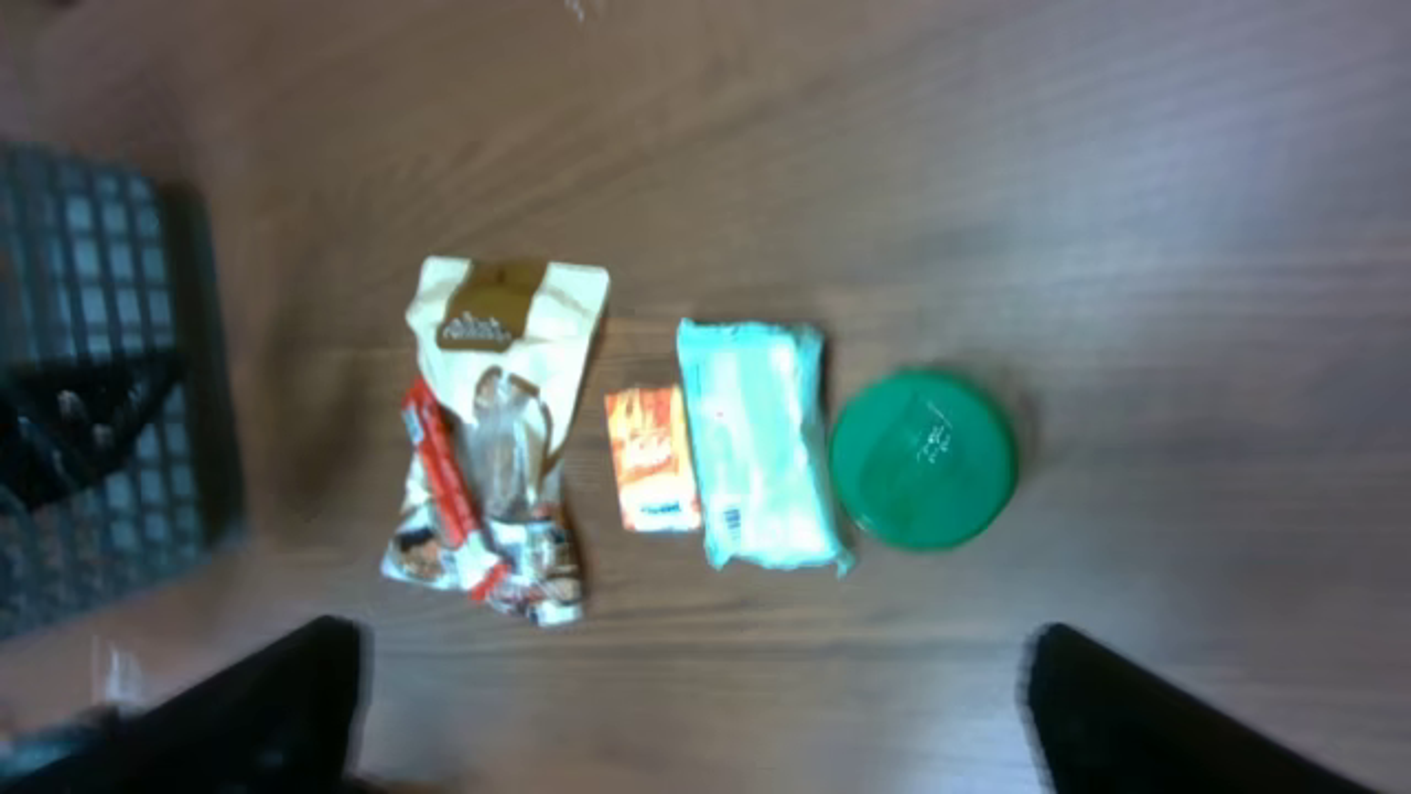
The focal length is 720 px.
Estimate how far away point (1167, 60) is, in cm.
27.1
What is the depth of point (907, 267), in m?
0.328
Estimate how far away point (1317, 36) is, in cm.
24.8
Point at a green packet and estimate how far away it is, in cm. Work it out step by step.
Location: (752, 362)
Endpoints: (746, 323), (781, 567)
Size in the image = √((781 − 746)² + (567 − 323)²) = 246 px
Actual size ≈ 12.5 cm
Depth = focal length × actual size / size in the image = 720 × 12.5 / 246 = 36.6 cm
